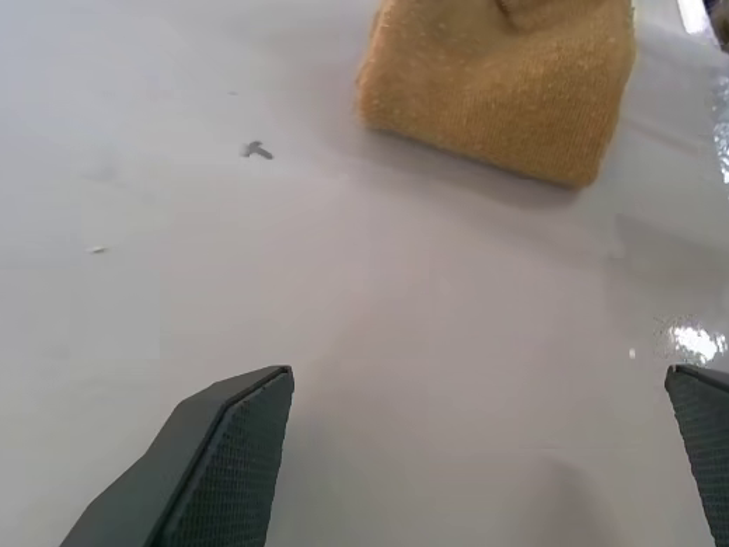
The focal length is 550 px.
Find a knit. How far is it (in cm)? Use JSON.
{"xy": [511, 84], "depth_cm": 16.2}
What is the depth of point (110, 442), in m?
0.096
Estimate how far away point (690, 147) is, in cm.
22.7
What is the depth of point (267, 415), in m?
0.086
